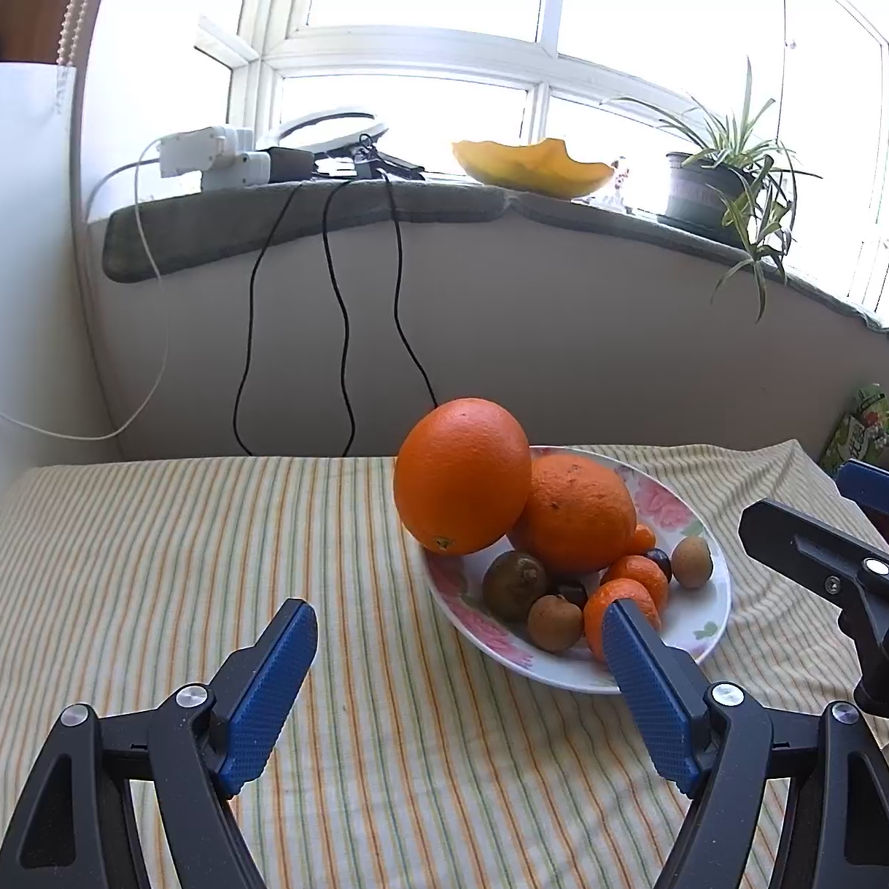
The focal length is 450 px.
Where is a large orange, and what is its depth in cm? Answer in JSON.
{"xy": [462, 465], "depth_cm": 18.4}
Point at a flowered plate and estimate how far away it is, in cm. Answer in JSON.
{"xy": [693, 617], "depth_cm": 20.7}
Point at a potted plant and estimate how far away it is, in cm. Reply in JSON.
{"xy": [729, 189], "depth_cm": 35.6}
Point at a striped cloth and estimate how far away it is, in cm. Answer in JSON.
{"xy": [474, 798], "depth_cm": 15.1}
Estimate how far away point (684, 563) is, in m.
0.218
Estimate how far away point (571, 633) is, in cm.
18.7
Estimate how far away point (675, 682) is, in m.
0.074
